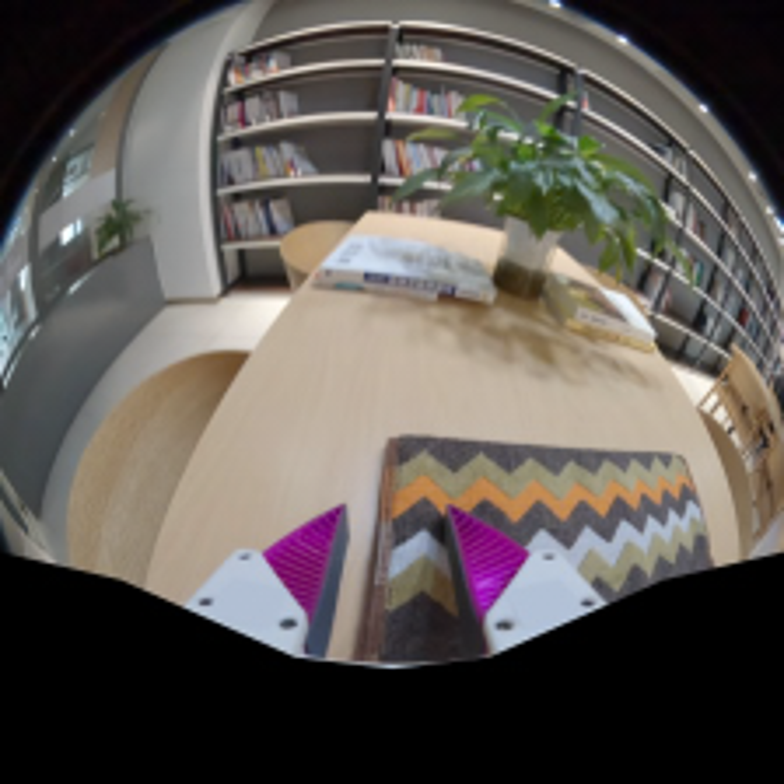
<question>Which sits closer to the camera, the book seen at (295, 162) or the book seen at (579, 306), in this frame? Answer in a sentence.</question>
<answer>The book seen at (579, 306) is nearer the lens.</answer>
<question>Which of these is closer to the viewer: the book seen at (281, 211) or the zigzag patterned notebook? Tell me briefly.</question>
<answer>Closer: the zigzag patterned notebook</answer>
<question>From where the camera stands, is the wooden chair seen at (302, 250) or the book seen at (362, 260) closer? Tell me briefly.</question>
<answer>The book, it seems.</answer>
